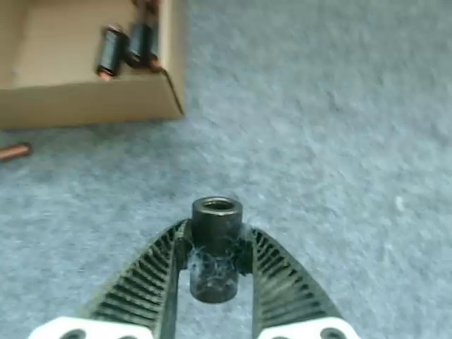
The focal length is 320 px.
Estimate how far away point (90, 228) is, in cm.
22.0
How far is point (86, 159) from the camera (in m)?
0.241
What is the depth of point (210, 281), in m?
0.113
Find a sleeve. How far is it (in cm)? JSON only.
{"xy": [215, 255], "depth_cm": 11.2}
